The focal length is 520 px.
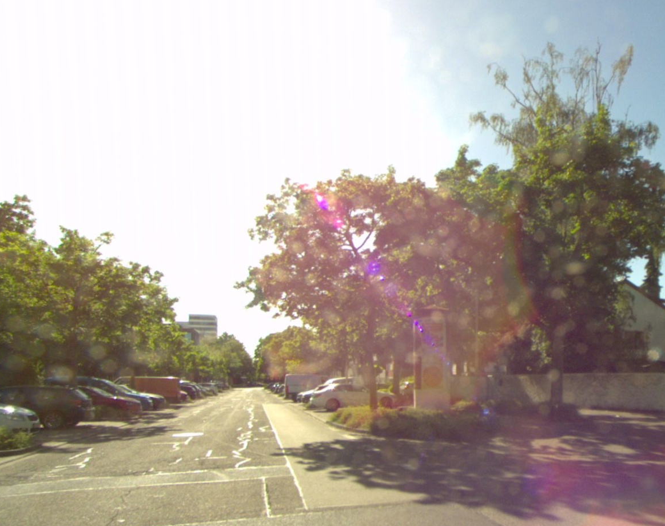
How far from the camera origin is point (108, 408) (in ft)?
79.0

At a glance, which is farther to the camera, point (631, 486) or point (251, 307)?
point (251, 307)

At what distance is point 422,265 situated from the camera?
577 inches

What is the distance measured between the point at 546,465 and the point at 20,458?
1101 centimetres

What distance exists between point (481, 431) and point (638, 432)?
15.2 ft

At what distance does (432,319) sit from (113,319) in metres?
13.4

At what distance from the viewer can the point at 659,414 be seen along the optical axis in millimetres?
16924

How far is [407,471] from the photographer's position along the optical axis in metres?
8.76

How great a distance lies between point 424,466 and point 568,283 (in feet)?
24.7

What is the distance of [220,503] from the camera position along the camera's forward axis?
23.1ft

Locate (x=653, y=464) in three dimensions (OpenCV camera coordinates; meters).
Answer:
(6.42, 3.89, 8.82)

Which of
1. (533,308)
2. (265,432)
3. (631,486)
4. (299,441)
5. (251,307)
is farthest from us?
(251,307)

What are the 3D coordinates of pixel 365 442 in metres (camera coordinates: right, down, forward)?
(0.85, 4.65, 13.39)

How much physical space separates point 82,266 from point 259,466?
1576 centimetres

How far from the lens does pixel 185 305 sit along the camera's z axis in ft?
87.7

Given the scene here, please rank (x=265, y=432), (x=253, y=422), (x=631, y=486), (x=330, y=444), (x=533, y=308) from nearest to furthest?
(x=631, y=486)
(x=330, y=444)
(x=533, y=308)
(x=265, y=432)
(x=253, y=422)

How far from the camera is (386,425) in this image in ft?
47.4

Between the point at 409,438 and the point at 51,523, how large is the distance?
337 inches

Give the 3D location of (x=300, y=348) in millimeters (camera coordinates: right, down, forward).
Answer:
(-2838, 8502, 53863)

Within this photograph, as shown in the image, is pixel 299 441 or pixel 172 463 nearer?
pixel 172 463

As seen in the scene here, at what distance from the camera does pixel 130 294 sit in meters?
24.1

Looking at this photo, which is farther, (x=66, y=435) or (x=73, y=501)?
(x=66, y=435)

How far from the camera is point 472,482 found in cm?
764
